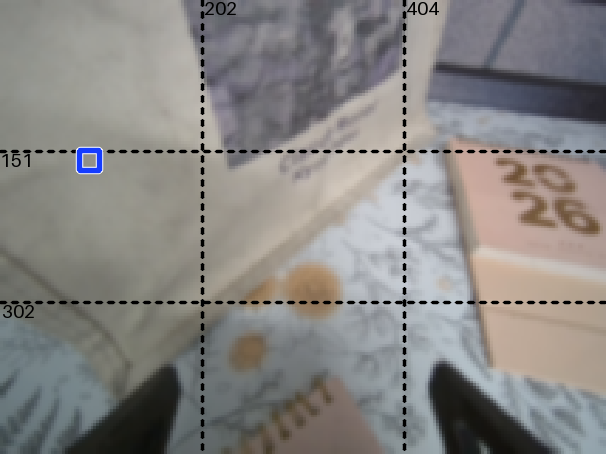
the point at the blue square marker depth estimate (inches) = 3.3
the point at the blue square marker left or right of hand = left
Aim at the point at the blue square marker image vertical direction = up
